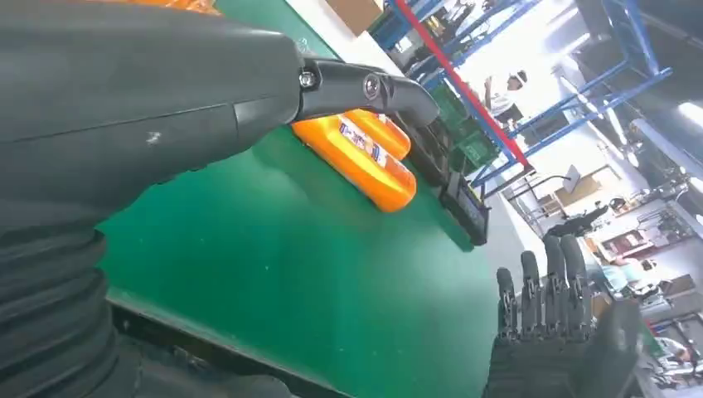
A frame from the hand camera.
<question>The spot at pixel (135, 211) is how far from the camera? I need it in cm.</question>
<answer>27.7 centimeters</answer>
